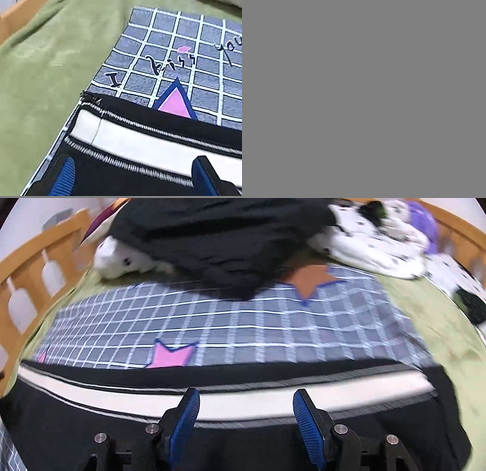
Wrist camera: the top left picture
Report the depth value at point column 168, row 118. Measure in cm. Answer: 21.9 centimeters
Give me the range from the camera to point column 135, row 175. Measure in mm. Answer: 185 millimeters
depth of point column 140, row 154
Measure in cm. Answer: 19.7 centimeters
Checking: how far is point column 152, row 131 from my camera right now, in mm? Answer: 211 millimeters
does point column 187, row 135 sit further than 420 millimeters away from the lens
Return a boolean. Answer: false
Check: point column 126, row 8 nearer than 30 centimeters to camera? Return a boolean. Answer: false
